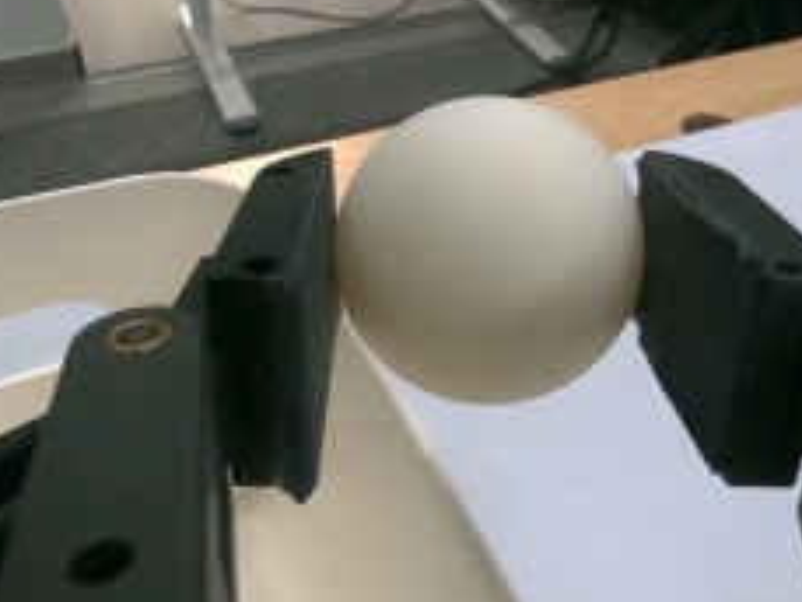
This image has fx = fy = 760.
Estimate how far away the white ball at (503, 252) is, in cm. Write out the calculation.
Physical size ~ 4.3 cm
Edge pixels: (341, 252), (642, 252)
Size in pixels = 642 - 341 = 301 px
Depth = focal length * physical size / size in pixels = 760 * 4.3 / 301 = 10.9 cm
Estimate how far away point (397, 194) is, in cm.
10.7
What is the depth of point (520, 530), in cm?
29.5
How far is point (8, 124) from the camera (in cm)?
158.4
